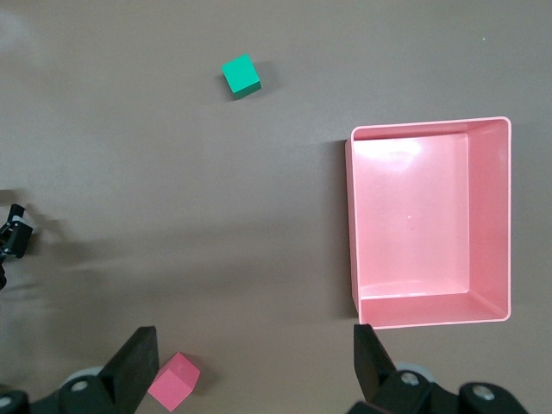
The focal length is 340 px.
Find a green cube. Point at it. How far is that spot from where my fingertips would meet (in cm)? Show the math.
Where the fingertips would meet: pixel (256, 329), depth ≈ 16.4 cm
Green cube: pixel (240, 73), depth ≈ 54.8 cm
Forward = object depth - fingertip depth = 54.8 - 16.4 = 38.4 cm
Right of the fingertips ≈ -5.2 cm
Down from the fingertips ≈ -28.2 cm
Straight-line distance = √(forward² + right² + down²) = √(38.4² + (-5.2)² + (-28.2)²) = 47.9 cm
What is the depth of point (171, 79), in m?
0.597
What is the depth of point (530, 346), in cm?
63.7
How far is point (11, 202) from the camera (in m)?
0.620
